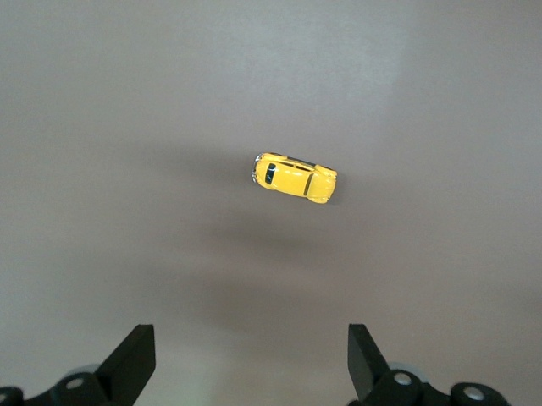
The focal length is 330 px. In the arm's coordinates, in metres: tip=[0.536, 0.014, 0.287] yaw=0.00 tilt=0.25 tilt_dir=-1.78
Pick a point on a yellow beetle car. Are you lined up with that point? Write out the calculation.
Yellow beetle car: at (279, 172)
Where the gripper would land: (275, 187)
Offset right in the image ≈ 0.006 m
Offset up in the image ≈ 0.019 m
Image right, in the arm's axes = (cos(yaw), sin(yaw)) = (cos(0.00), sin(0.00)) = (1.000, 0.000)
Image up, in the arm's axes = (-sin(yaw), cos(yaw)) = (0.000, 1.000)
Move = offset right × image right + offset up × image up = 0.006 × (1.000, 0.000) + 0.019 × (0.000, 1.000) = (0.006, 0.019) m
Target = tip + move = (0.536, 0.014) + (0.006, 0.019) = (0.542, 0.033) m
Distance to move = √(0.006² + 0.019²) = 0.01992 m
Lined up (within 0.02 m)? 0.01992 < 0.02, so yes
